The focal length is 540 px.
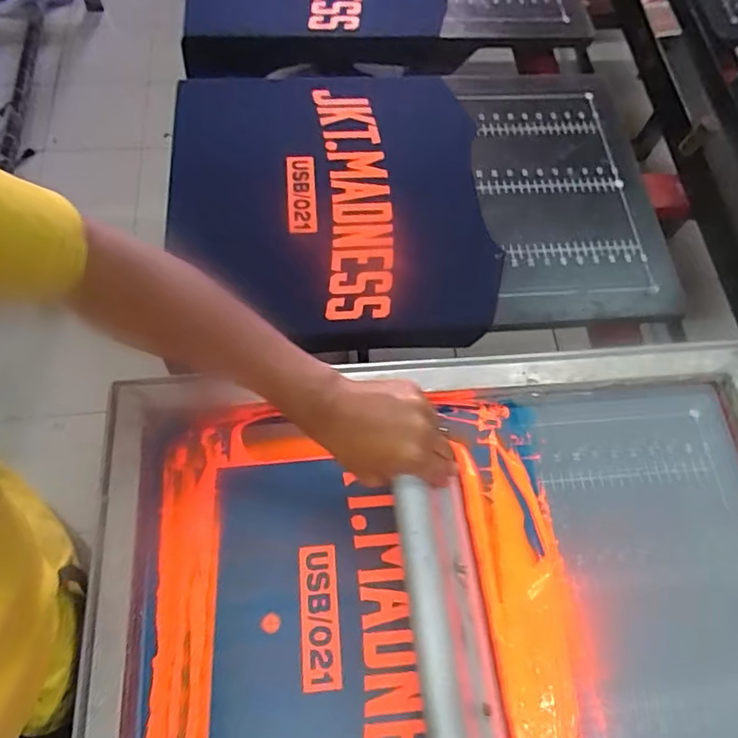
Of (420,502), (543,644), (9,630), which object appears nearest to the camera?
(9,630)

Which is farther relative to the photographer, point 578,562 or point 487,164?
point 487,164

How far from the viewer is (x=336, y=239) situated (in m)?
0.64

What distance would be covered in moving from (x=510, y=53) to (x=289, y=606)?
80.3cm

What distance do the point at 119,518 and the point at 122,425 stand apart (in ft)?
0.28

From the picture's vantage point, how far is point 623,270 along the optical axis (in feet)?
2.11

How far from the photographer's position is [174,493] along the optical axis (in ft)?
1.68

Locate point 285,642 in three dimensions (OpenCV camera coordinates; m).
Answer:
(-0.073, 0.239, 0.466)

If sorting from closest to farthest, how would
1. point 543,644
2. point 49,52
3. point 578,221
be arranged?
point 543,644 < point 578,221 < point 49,52

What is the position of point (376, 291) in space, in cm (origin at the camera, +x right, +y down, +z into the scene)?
(0.9, -8.6, 61.1)

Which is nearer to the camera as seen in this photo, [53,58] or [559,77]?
[559,77]

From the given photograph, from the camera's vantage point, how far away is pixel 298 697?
0.45 meters

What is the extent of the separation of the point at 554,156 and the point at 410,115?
0.640 feet

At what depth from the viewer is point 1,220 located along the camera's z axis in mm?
326

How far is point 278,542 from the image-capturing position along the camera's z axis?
0.50 metres

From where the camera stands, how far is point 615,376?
1.815 feet

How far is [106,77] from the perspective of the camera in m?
1.90

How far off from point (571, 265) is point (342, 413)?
375mm

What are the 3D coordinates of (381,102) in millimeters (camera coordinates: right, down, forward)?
(17, -352, 727)

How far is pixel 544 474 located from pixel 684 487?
14.1 cm

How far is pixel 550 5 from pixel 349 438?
0.77 m

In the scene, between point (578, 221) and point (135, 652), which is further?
point (578, 221)

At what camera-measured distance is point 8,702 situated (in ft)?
1.07
